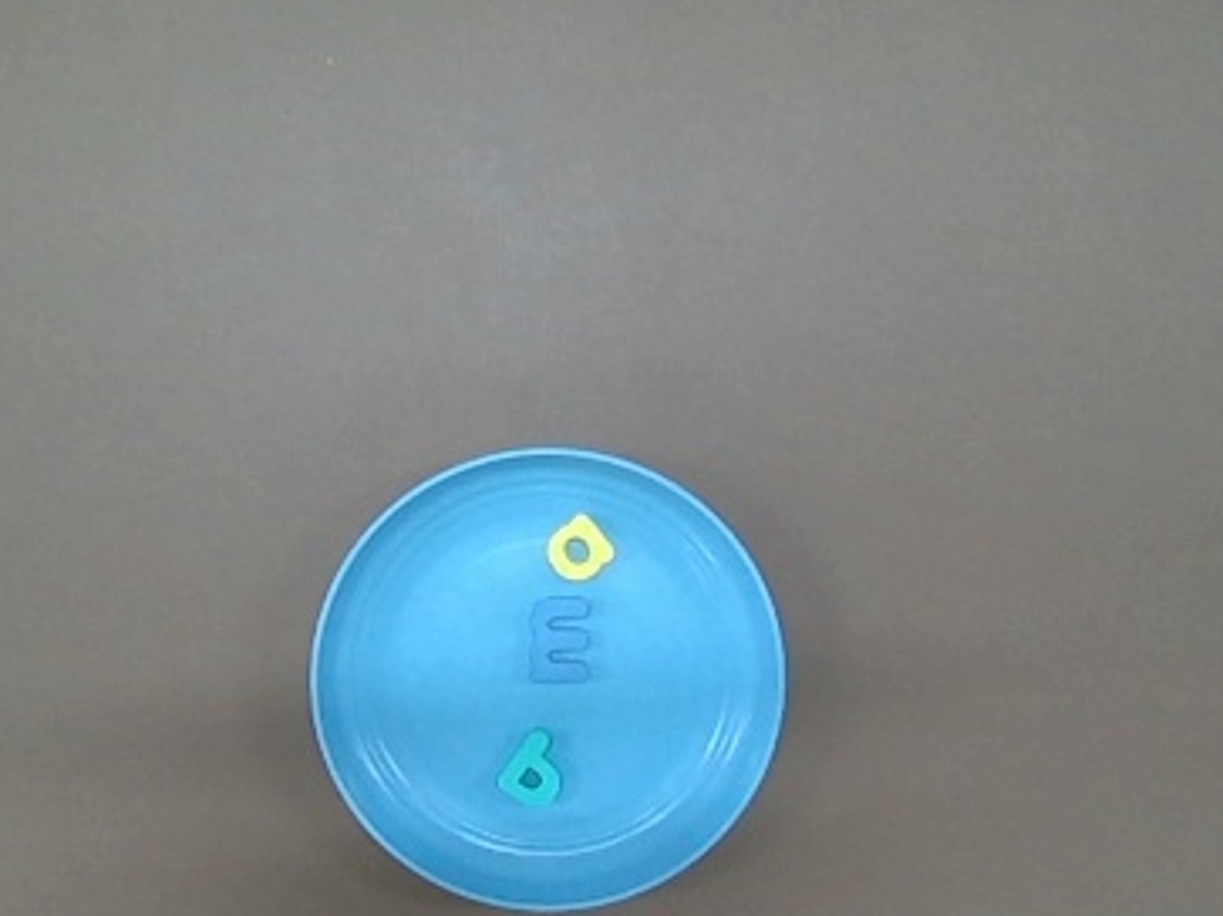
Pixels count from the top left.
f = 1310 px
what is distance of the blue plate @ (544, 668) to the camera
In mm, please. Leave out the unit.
561
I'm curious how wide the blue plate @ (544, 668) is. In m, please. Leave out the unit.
0.196
